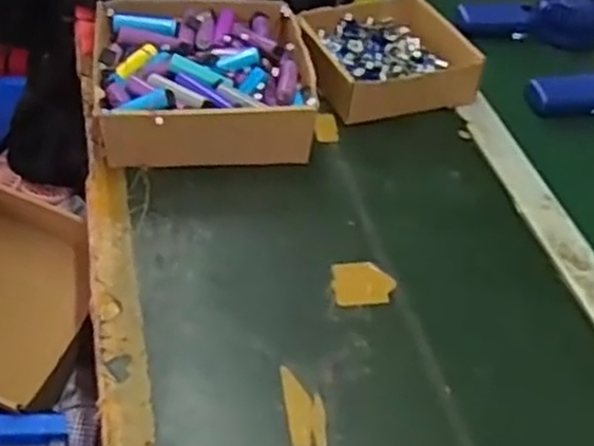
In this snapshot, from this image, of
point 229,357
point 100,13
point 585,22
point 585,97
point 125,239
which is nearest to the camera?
point 229,357

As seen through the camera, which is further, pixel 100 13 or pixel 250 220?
pixel 100 13

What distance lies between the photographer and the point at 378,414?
1.874ft

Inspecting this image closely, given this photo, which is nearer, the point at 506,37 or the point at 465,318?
the point at 465,318

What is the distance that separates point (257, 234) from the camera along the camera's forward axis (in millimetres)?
667

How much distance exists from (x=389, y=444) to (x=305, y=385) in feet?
0.236

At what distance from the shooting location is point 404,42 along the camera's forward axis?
863 millimetres

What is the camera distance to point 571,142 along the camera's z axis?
2.869 ft

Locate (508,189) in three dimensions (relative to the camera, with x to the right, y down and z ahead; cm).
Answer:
(19.8, -3.3, 74.9)

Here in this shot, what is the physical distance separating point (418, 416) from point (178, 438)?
0.174 meters

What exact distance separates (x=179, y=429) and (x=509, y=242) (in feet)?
1.106

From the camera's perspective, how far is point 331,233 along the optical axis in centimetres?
68.5

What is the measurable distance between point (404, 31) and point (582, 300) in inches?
14.88

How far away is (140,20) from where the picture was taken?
77.1cm

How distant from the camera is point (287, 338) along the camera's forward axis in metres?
0.607

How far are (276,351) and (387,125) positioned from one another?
0.315 m

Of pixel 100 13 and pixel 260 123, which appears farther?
pixel 100 13

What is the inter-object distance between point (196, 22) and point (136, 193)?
0.209 meters

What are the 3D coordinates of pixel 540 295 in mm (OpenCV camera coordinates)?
(200, 59, 665)

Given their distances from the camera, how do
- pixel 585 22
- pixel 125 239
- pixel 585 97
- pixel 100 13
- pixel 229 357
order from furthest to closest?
pixel 585 22, pixel 585 97, pixel 100 13, pixel 125 239, pixel 229 357

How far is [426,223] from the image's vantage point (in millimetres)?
708

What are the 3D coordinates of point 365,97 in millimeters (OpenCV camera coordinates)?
(69, -127, 781)

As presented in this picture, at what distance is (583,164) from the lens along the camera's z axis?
0.855m
